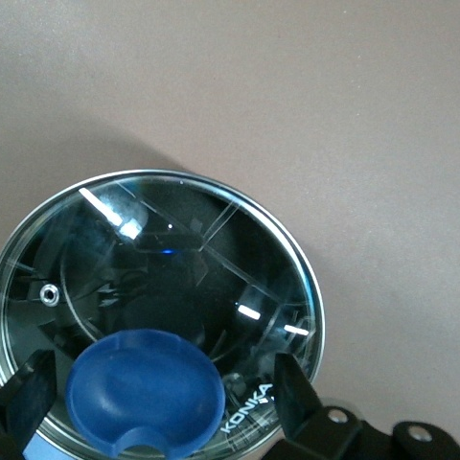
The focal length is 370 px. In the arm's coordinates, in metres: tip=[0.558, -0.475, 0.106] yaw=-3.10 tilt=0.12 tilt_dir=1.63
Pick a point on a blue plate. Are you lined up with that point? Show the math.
Blue plate: pixel (144, 388)
Where the gripper would land: (165, 374)
Error right in the picture ≈ -0.007 m
Error up in the picture ≈ 0.007 m (measured parallel to the ground, though from here the point appears below the landing spot)
Picture right, in the arm's axes = (cos(yaw), sin(yaw)) = (cos(-3.10), sin(-3.10)) = (-0.999, -0.042)
Picture up, in the arm's axes = (-sin(yaw), cos(yaw)) = (0.042, -0.999)
Move = error right × picture right + error up × picture up = -0.007 × (-0.999, -0.042) + 0.007 × (0.042, -0.999) = (0.007, -0.007) m
Goal = tip + move = (0.558, -0.475) + (0.007, -0.007) = (0.565, -0.482) m
Distance to move = √(0.007² + (-0.007)²) = 0.010 m
Lined up (within 0.02 m)? 0.010 < 0.02, so yes
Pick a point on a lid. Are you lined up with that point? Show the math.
Lid: pixel (170, 251)
Where the gripper would land: (165, 374)
Error right in the picture ≈ 0.000 m
Error up in the picture ≈ 0.037 m
Picture right, in the arm's axes = (cos(yaw), sin(yaw)) = (cos(-3.10), sin(-3.10)) = (-0.999, -0.042)
Picture up, in the arm's axes = (-sin(yaw), cos(yaw)) = (0.042, -0.999)
Move = error right × picture right + error up × picture up = 0.000 × (-0.999, -0.042) + 0.037 × (0.042, -0.999) = (0.002, -0.037) m
Goal = tip + move = (0.558, -0.475) + (0.002, -0.037) = (0.560, -0.512) m
Distance to move = √(0.002² + (-0.037)²) = 0.037 m
Lined up (within 0.02 m)? 0.037 ≥ 0.02, so no
